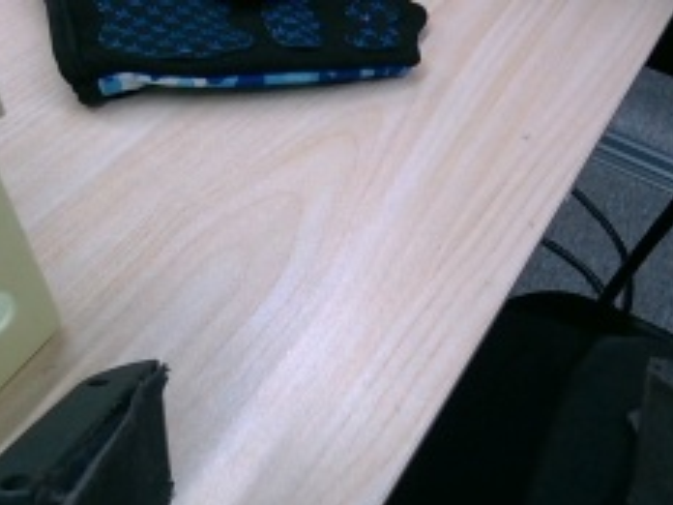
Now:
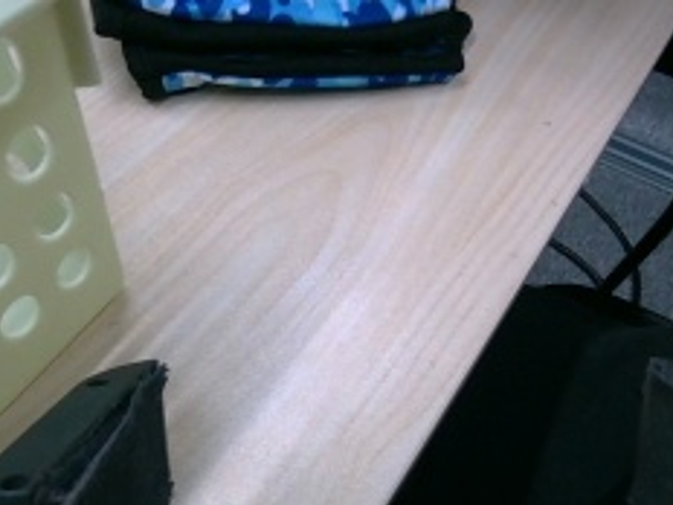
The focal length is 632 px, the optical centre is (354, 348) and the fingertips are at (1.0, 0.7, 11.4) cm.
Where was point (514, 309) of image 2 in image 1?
[488, 342]
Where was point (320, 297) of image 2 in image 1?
[275, 334]
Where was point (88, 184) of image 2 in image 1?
[2, 224]
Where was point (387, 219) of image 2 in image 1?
[348, 244]
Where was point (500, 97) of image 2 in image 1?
[476, 108]
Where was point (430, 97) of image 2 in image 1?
[400, 107]
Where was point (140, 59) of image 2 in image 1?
[73, 62]
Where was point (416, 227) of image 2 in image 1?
[382, 254]
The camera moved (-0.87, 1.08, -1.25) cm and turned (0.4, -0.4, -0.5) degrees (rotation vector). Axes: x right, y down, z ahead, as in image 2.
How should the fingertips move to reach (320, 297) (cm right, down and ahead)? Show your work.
Same point in image 1: (275, 334)
Lens distortion: small
Without the rotation = (275, 334) rotated by (-0.4, 0.4, 0.5) degrees = (280, 338)
Parallax in y = 338 - 297 = 41 px
Pixels from centre = 338 - 348 = -10 px
Depth = (focal length · move down - pixels from centre · move ahead) / parallax = (632 · 1.08 - (-10) · (-1.25)) / 41 = (682.56 - 12.5) / 41 = 670.06 / 41 = 16.3 cm
Right of the camera = (x - centre x) · depth / focal length = (320 - 354) · 16.3 / 632 = -0.9 cm
Down from the camera = (y - centre y) · depth / focal length = (297 - 348) · 16.3 / 632 = -1.3 cm
From the fingertips = (right, down, depth) - fingertips = (-0.9, -1.3, 16.3) - (1.0, 0.7, 11.4) = (-1.9, -2.0, 4.9) cm
Between the fingers? no
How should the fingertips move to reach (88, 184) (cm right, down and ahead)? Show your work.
Same point in image 1: (2, 224)
Lens distortion: small
Without the rotation = (2, 224) rotated by (-0.4, 0.4, 0.5) degrees = (9, 226)
Parallax in x = 9 - 88 = -79 px
Pixels from centre = 9 - 354 = -345 px
Depth = (focal length · move right - pixels from centre · move ahead) / parallax = (632 · (-0.87) - (-345) · (-1.25)) / (-79) = (-549.84 - 431.25) / (-79) = -981.09 / (-79) = 12.4 cm
Right of the camera = (x - centre x) · depth / focal length = (88 - 354) · 12.4 / 632 = -5.2 cm
Down from the camera = (y - centre y) · depth / focal length = (184 - 348) · 12.4 / 632 = -3.2 cm
From the fingertips = (right, down, depth) - fingertips = (-5.2, -3.2, 12.4) - (1.0, 0.7, 11.4) = (-6.2, -3.9, 1.0) cm
Between the fingers? no
